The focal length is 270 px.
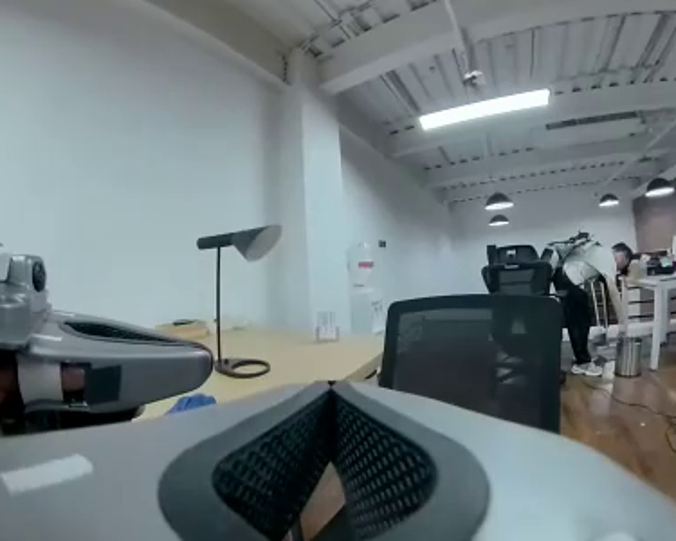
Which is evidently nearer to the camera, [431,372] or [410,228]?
[431,372]

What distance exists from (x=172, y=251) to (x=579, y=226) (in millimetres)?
5740

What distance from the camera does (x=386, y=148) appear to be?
361.2 cm

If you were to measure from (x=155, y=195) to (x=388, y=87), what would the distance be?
255.9 cm

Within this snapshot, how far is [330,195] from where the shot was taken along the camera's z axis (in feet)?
7.009

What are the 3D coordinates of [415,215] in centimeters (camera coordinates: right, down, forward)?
(135.5, -95.2, 457.6)

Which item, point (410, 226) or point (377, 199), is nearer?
point (377, 199)

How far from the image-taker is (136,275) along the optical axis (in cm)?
116.6

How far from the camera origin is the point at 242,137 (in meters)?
1.711

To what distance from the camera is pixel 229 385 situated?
2.463ft

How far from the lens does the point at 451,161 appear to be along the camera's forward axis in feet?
15.155

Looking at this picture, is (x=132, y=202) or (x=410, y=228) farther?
(x=410, y=228)

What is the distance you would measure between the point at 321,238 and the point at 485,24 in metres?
1.936

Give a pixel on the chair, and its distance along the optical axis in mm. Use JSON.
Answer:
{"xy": [480, 354], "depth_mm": 659}

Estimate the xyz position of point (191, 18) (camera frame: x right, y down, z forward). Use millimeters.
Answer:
(-920, -1551, 1168)

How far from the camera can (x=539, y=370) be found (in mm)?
551

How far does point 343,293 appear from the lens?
220.9cm

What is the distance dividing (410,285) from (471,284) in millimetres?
1599
